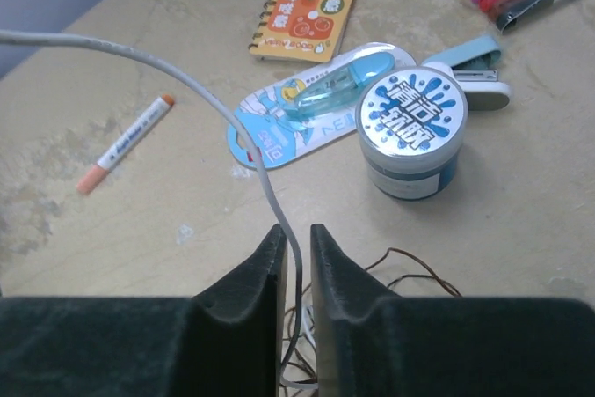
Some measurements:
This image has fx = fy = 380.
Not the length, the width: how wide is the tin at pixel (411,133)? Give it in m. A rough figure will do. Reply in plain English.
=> Edge to edge, the tin at pixel (411,133) spans 0.06 m.
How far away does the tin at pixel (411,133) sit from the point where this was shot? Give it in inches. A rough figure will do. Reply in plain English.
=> From the lens, the tin at pixel (411,133) is about 9 in away.
